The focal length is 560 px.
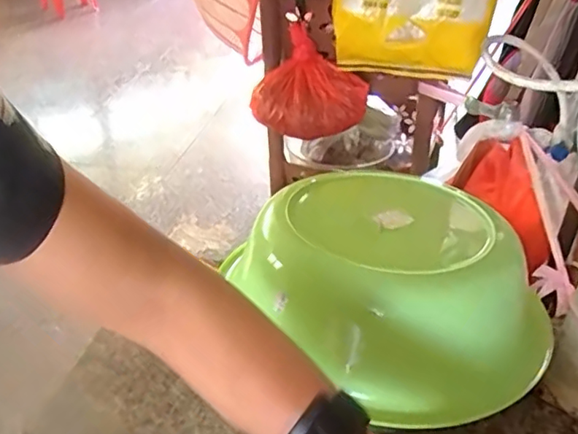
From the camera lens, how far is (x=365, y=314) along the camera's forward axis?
1.581 feet

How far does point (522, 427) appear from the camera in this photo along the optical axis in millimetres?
567

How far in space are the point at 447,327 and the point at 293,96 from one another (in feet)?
1.604

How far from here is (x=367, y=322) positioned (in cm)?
48.1

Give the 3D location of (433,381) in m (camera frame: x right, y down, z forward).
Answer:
(0.121, 0.138, 0.469)

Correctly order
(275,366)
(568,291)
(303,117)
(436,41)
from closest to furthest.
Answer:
(275,366) → (568,291) → (436,41) → (303,117)

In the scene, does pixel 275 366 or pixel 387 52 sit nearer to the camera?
pixel 275 366

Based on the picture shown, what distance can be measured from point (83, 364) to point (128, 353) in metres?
0.047

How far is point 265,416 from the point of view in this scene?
32.6cm

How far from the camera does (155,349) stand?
358mm

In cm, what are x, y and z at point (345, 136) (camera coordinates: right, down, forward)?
(11.1, -15.8, 110.9)

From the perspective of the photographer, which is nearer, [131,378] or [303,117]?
[131,378]

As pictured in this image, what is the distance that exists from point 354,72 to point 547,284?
1.434ft

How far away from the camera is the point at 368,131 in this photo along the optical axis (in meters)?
1.174

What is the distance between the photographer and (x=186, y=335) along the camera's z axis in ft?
1.086

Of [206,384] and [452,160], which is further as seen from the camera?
[452,160]

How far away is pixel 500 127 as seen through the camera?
0.765 metres

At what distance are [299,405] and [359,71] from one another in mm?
640

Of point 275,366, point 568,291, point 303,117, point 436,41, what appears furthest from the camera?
point 303,117

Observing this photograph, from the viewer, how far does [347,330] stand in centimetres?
49.2

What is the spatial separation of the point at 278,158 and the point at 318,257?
53.2 cm

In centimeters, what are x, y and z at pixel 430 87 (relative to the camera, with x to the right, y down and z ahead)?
(21.4, -19.6, 85.4)

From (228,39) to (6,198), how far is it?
65.8 centimetres
